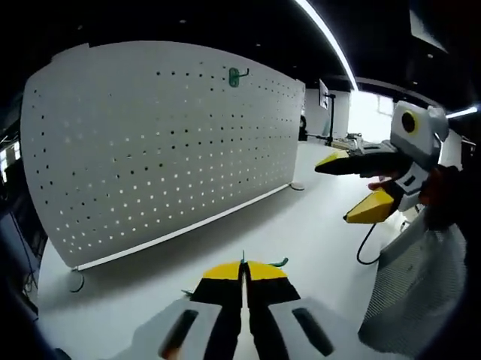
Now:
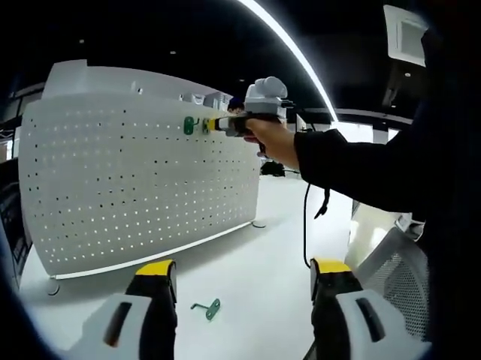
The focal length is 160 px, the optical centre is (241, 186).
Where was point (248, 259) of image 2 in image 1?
[295, 223]
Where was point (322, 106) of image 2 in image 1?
[343, 73]
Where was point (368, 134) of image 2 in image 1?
[388, 107]
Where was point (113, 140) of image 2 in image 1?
[146, 92]
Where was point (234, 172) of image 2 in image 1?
[277, 130]
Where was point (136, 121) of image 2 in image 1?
[174, 72]
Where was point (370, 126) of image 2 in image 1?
[391, 98]
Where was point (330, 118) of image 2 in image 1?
[350, 86]
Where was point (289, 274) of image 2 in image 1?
[337, 239]
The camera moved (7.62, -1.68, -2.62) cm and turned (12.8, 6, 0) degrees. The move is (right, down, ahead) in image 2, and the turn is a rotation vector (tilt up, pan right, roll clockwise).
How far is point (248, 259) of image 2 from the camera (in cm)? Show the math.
In image 1: (295, 223)
Lens distortion: too large to triangulate
Estimated depth ≈ 37.0 cm
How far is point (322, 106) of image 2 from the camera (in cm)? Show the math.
In image 1: (343, 73)
Lens distortion: too large to triangulate
Estimated depth ≈ 393.6 cm
